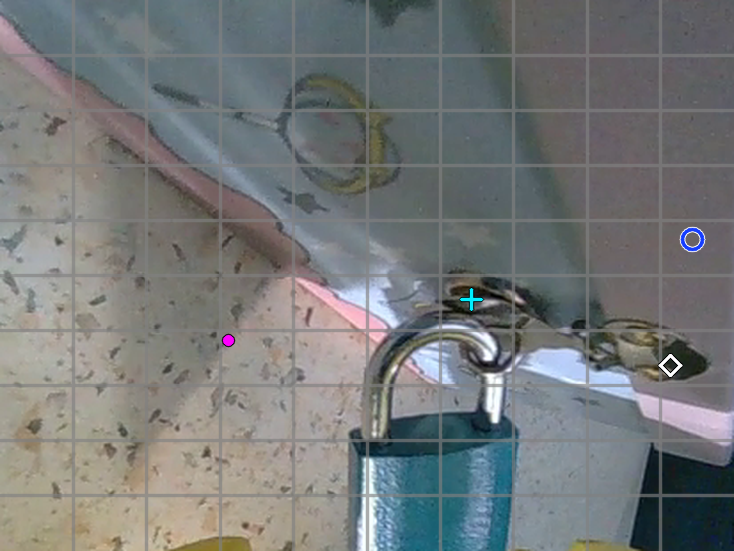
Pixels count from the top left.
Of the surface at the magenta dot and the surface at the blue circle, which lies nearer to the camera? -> the surface at the blue circle
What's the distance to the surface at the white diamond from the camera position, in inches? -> approximately 3.4 inches
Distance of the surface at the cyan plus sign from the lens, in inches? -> approximately 3.4 inches
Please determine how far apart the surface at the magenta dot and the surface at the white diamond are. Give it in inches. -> approximately 2.7 inches
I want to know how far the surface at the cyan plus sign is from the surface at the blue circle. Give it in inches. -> approximately 1.3 inches
